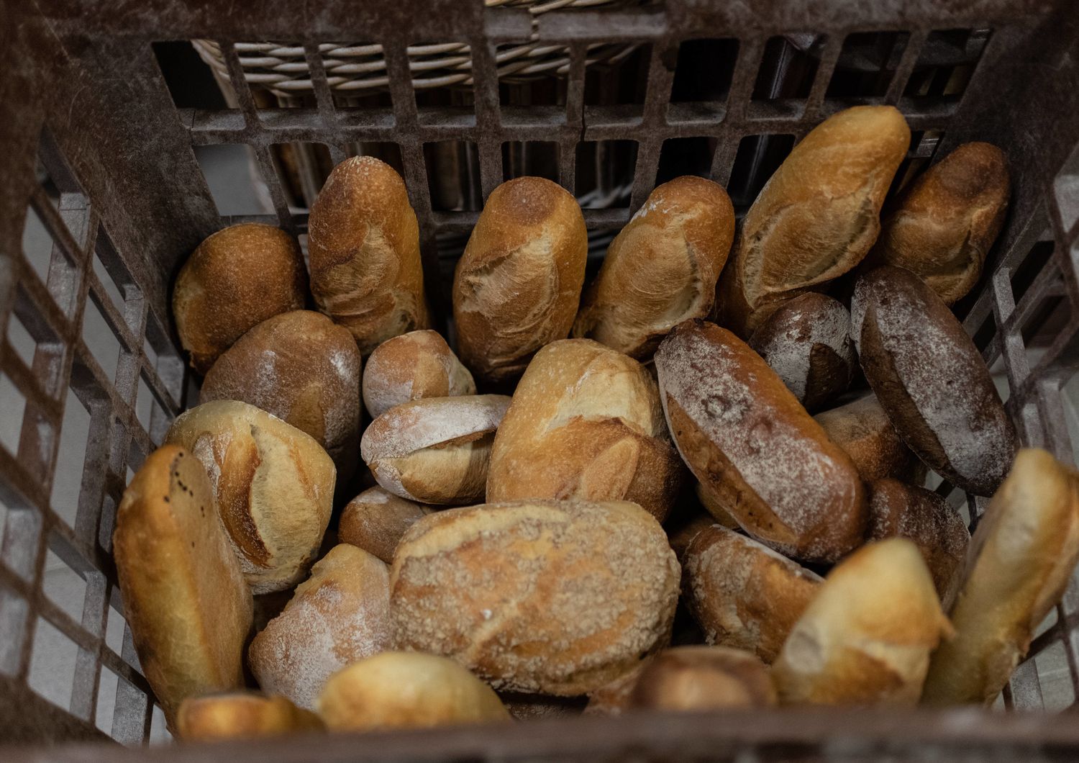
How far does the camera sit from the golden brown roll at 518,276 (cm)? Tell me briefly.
About 63.0 centimeters.
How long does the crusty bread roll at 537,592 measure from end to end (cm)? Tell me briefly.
around 12.5 centimeters
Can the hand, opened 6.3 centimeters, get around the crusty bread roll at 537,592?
no
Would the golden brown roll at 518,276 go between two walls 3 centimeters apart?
no
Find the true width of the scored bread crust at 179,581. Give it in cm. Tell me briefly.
Somewhere near 5.3 centimeters.
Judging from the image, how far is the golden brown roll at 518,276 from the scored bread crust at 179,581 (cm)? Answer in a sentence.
They're about 22.3 centimeters apart.
